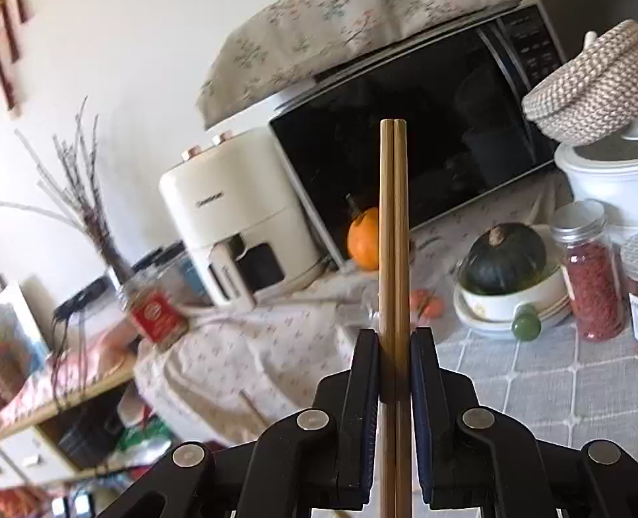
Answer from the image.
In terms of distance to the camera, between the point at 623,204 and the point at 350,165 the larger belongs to the point at 350,165.
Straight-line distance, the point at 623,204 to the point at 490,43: 31.6 cm.
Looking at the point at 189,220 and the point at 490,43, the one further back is the point at 189,220.
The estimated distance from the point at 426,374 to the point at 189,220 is 64.6 cm.
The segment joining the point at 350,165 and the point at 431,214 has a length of 14.1 cm.
